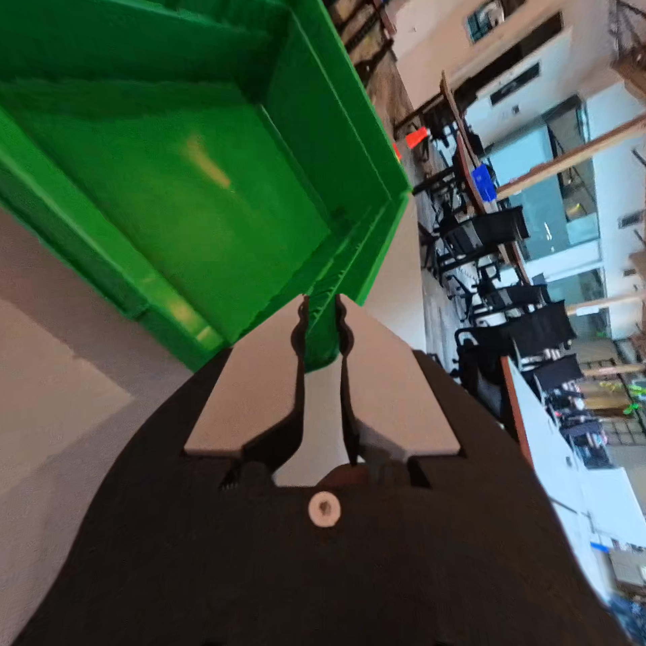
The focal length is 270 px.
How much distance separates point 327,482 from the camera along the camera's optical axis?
21.8 centimetres

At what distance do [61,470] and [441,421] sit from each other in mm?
162

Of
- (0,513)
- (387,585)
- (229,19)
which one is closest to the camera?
(387,585)

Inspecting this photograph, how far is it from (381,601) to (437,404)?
46 millimetres

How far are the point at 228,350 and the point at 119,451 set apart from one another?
0.330 ft

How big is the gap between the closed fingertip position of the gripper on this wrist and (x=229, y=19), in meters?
0.224

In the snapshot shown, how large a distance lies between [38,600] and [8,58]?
0.802 ft

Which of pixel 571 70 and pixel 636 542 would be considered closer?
pixel 636 542

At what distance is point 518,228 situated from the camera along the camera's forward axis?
96.40 inches

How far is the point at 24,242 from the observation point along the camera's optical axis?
0.436 ft

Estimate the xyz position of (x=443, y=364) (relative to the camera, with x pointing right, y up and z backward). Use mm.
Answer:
(1187, -407, -2674)

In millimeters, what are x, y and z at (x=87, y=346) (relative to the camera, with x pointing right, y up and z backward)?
(-122, -12, -140)

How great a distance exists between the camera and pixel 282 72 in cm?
26.9

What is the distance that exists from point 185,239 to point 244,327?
0.076 m

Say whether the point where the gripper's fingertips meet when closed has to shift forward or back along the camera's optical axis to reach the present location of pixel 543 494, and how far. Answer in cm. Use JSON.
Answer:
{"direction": "back", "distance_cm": 9.7}

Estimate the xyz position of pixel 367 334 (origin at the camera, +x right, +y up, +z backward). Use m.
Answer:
(0.017, -0.004, -0.103)

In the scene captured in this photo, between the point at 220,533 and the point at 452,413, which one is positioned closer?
the point at 220,533

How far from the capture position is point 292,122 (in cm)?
29.4

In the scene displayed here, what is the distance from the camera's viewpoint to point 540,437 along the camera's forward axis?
1388mm

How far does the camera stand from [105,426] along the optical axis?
5.39 inches

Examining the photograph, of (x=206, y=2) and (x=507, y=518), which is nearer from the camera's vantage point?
(x=507, y=518)

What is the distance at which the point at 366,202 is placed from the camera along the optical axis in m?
0.316

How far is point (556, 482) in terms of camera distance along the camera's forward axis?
4.605ft

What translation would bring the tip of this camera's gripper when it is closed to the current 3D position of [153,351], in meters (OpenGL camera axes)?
(-0.101, -0.031, -0.010)

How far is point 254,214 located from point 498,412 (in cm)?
204.0

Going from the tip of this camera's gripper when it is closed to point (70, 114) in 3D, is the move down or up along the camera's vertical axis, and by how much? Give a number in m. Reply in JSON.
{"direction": "up", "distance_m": 0.110}

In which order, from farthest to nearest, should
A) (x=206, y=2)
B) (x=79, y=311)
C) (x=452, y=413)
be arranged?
(x=206, y=2)
(x=79, y=311)
(x=452, y=413)
